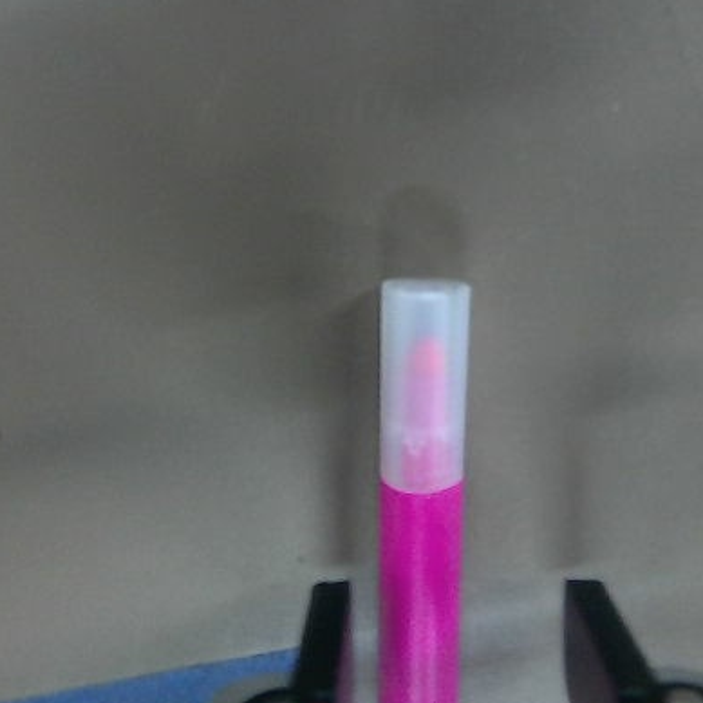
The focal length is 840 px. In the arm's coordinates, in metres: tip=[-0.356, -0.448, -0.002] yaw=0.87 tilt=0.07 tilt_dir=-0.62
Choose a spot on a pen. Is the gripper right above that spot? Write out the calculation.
Pen: pixel (425, 311)
Where the gripper would land: (456, 629)
Gap right in the picture ~ -0.005 m
Gap up in the picture ~ 0.062 m
Picture right, in the arm's axes = (cos(yaw), sin(yaw)) = (cos(0.87), sin(0.87)) = (0.645, 0.764)
Picture up, in the arm's axes = (-sin(yaw), cos(yaw)) = (-0.764, 0.645)
Move = gap right * picture right + gap up * picture up = -0.005 * (0.645, 0.764) + 0.062 * (-0.764, 0.645) = (-0.051, 0.036) m
Goal = tip + move = (-0.356, -0.448) + (-0.051, 0.036) = (-0.407, -0.412) m
Length of the move = sqrt((-0.051)**2 + 0.036**2) = 0.062 m
Lined up (within 0.02 m)? 0.062 >= 0.02, so no
